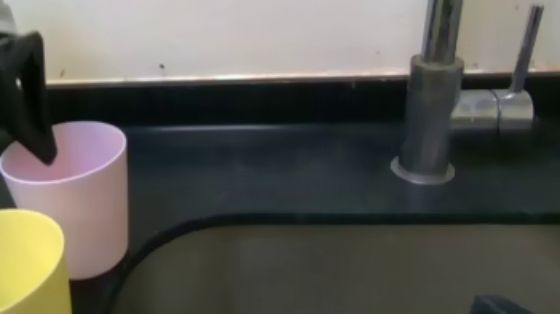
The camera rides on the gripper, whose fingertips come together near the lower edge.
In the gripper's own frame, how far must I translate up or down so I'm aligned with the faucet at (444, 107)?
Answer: down: 95 mm
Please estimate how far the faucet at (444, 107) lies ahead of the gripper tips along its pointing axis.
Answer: 285 mm
